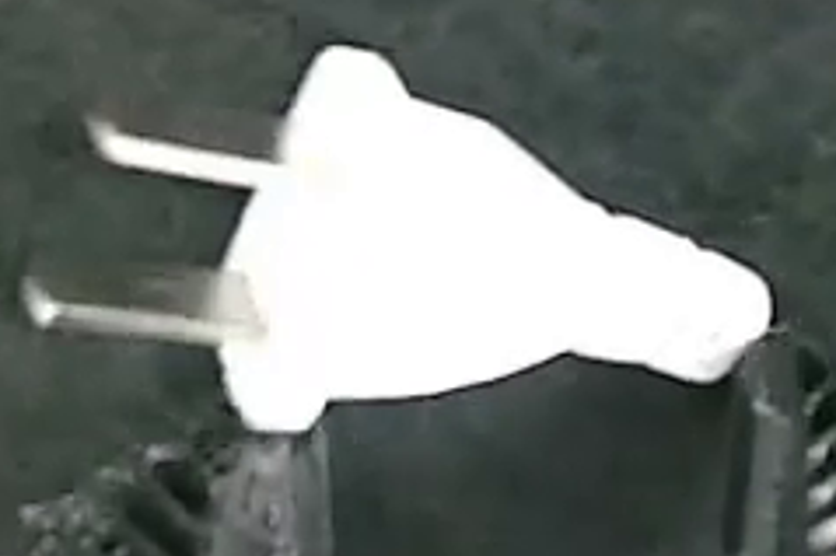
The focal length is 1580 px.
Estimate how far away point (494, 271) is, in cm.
10.9
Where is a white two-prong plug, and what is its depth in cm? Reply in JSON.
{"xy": [414, 257], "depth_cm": 10.7}
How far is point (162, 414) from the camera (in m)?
0.117
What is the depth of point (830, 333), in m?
0.120
